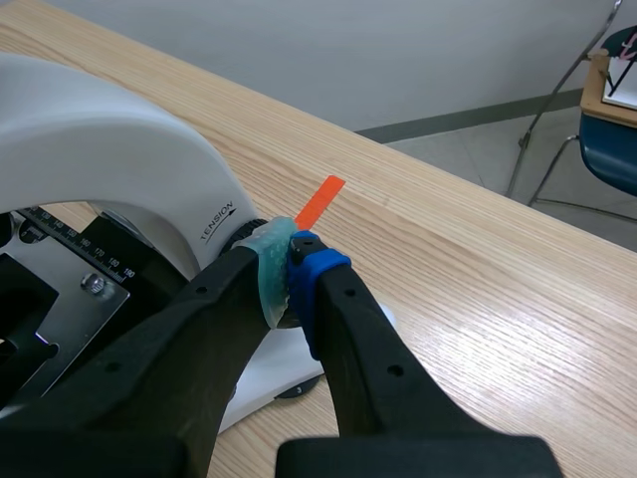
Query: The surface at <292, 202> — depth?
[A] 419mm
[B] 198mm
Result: A
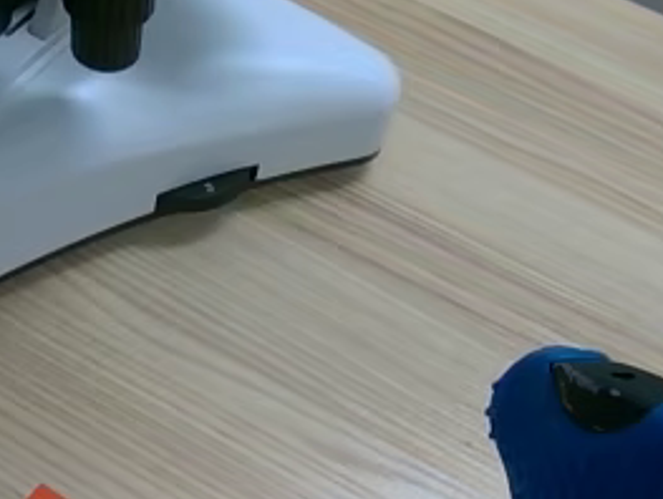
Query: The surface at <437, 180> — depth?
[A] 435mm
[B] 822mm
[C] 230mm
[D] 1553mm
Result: A
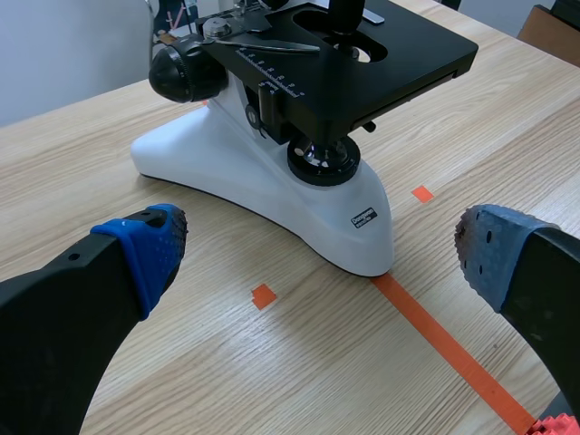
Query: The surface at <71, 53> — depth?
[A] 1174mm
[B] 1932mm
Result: A
